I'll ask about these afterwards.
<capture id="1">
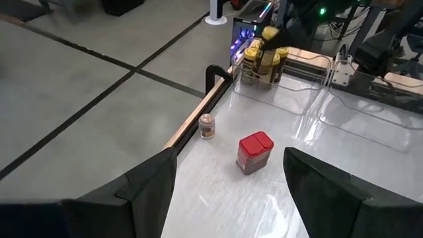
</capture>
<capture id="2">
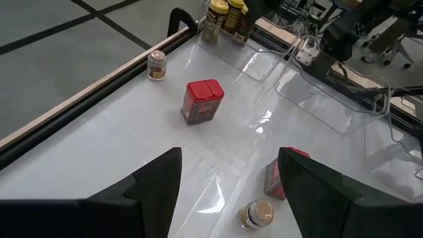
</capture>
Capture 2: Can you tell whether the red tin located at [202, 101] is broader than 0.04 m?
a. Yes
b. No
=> a
